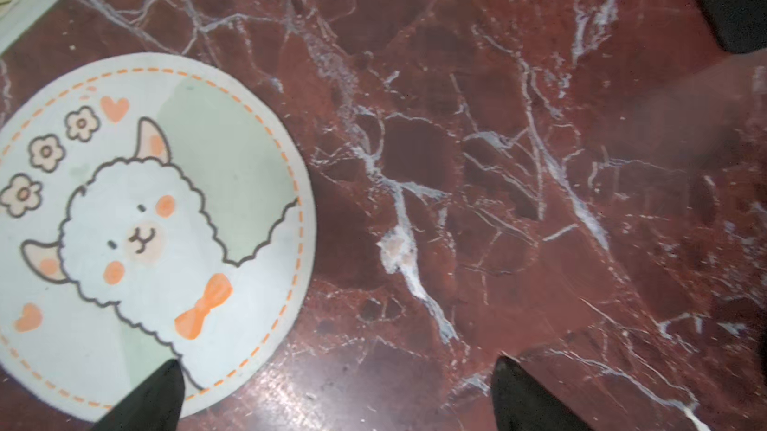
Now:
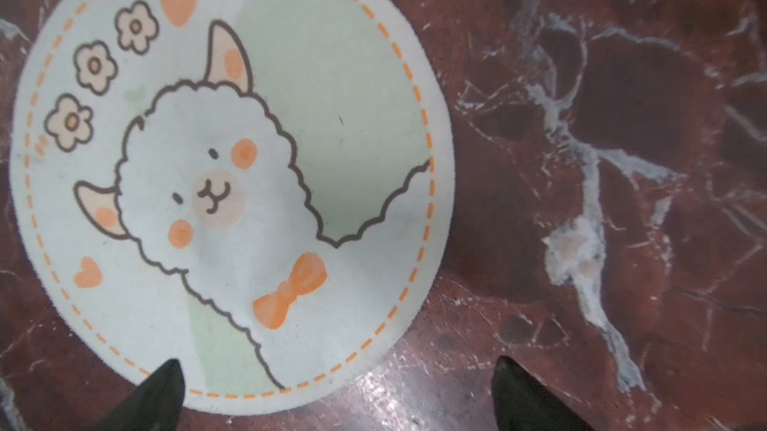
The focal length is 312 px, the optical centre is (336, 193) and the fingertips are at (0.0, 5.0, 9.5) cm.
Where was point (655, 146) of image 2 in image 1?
[431, 178]
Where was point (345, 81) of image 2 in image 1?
[236, 152]
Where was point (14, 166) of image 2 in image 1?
out of view
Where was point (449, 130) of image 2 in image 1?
[307, 178]
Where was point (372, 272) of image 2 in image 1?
[265, 282]
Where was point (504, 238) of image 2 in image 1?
[353, 246]
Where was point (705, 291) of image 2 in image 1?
[478, 264]
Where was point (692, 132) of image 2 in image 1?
[449, 168]
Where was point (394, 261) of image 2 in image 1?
[280, 271]
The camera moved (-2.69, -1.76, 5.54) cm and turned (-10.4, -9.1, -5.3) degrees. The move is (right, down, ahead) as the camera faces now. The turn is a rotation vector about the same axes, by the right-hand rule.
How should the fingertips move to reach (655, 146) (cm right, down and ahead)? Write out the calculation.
In image 1: (431, 178)
Lens distortion: small
Corrected for the turn = (431, 178) rotated by (10.4, 9.1, 5.3) degrees = (495, 129)
Parallax in x = 495 - 655 = -160 px
Pixels from centre = 495 - 336 = 159 px
Depth = (focal length × move right - pixels from centre × move ahead) / parallax = (312 × (-2.69) - 159 × 5.54) / (-160) = (-839.28 - 880.86) / (-160) = -1720.14 / (-160) = 10.8 cm
Right of the camera = (x - centre x) × depth / focal length = (655 - 336) × 10.8 / 312 = 11.0 cm
Down from the camera = (y - centre y) × depth / focal length = (146 - 193) × 10.8 / 312 = -1.6 cm
Offset = (right, down, depth) - fingertips = (11.0, -1.6, 10.8) - (0.0, 5.0, 9.5) = (11.0, -6.6, 1.3) cm
If I closed now, would that point be between the fingertips? no
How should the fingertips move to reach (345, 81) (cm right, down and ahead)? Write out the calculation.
In image 1: (236, 152)
Lens distortion: small
Corrected for the turn = (236, 152) rotated by (10.4, 9.1, 5.3) degrees = (292, 88)
Parallax in x = 292 - 345 = -53 px
Pixels from centre = 292 - 336 = -44 px
Depth = (focal length × move right - pixels from centre × move ahead) / parallax = (312 × (-2.69) - (-44) × 5.54) / (-53) = (-839.28 - (-243.76)) / (-53) = -595.52 / (-53) = 11.2 cm
Right of the camera ≈ 0.3 cm
Down from the camera ≈ -3.8 cm
Offset = (right, down, depth) - fingertips = (0.3, -3.8, 11.2) - (0.0, 5.0, 9.5) = (0.3, -8.8, 1.7) cm
If I closed now, would that point be between the fingertips? no
